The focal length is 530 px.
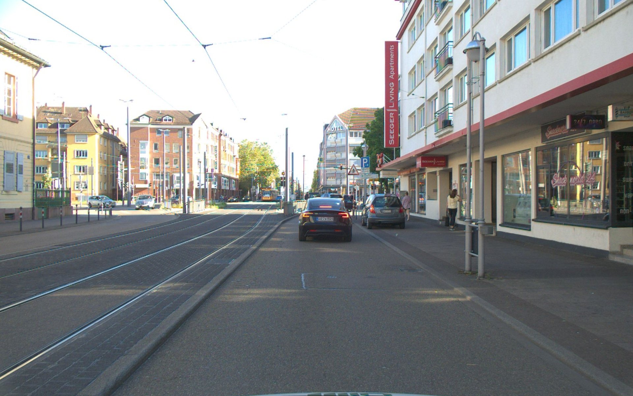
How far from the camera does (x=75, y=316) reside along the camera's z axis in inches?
249

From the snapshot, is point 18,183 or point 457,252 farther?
point 18,183

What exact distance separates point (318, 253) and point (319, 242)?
3422 mm

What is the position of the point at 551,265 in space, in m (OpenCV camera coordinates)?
(4.90, 1.44, 11.36)

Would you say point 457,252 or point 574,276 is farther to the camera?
point 457,252

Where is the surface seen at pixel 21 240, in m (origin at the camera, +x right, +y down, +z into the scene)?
(-10.77, 1.57, 19.11)

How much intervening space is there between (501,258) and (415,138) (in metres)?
22.4

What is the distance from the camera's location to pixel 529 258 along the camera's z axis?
495 inches

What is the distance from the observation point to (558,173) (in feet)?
48.5

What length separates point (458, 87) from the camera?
2508 centimetres

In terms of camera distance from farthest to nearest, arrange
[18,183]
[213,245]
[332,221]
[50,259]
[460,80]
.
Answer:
[18,183]
[460,80]
[332,221]
[213,245]
[50,259]

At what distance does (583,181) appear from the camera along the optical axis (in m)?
13.4

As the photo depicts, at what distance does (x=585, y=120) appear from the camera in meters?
12.0

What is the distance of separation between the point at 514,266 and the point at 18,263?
10706mm

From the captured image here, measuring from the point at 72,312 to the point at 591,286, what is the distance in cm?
785

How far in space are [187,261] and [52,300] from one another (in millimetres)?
4521

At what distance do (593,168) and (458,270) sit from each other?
4.81 metres

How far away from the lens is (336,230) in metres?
16.9

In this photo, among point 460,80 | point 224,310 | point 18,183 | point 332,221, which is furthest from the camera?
point 18,183

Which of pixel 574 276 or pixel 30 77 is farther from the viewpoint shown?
pixel 30 77

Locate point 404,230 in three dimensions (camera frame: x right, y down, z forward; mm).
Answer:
(3644, 1512, 23555)

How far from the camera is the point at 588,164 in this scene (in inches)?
519

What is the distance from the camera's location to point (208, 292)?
803 cm
